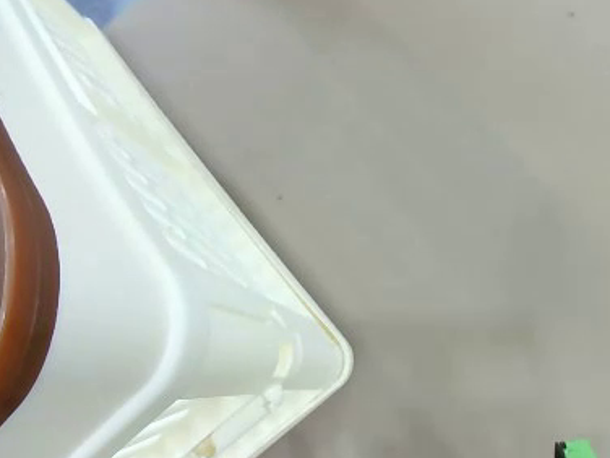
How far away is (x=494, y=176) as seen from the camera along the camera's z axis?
24.9cm

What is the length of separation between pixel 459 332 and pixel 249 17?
19.5cm

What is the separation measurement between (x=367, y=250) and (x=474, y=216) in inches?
1.94

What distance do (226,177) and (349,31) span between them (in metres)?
0.095

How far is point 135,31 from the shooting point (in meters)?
0.319

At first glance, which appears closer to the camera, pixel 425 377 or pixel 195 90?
pixel 425 377

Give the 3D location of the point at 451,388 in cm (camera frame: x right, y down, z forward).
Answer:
(6.1, 6.6, 23.3)

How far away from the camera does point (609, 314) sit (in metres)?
0.223

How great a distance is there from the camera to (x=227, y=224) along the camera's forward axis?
255mm

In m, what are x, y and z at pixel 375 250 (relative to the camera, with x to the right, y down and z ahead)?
(0.031, 0.009, 0.254)

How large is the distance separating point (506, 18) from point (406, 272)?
0.449 feet

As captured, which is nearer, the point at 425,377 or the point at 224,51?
the point at 425,377

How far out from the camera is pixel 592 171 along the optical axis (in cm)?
23.9

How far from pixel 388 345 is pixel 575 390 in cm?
8.3

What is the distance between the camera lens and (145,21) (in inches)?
12.55

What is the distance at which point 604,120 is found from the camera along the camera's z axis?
0.799 feet

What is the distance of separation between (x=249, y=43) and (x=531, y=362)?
209 millimetres

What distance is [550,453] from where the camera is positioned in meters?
0.215

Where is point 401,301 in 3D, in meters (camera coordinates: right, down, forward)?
(0.041, 0.031, 0.246)

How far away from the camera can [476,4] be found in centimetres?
27.3

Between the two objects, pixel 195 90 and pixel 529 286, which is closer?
pixel 529 286
